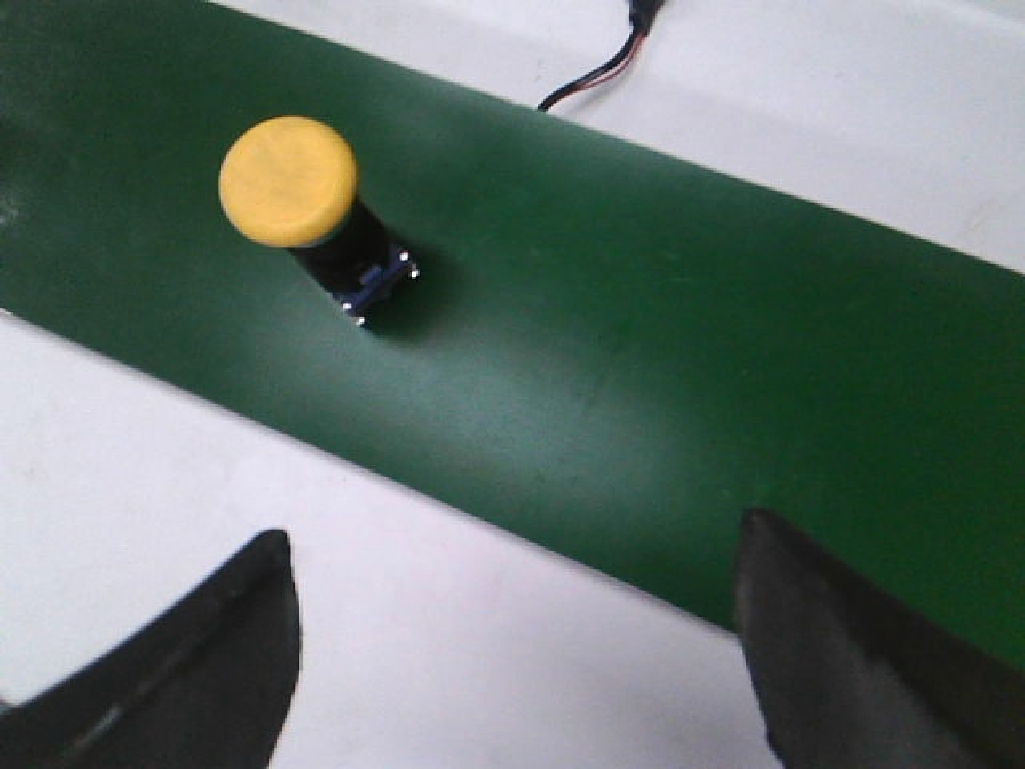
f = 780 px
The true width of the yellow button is 33 millimeters.
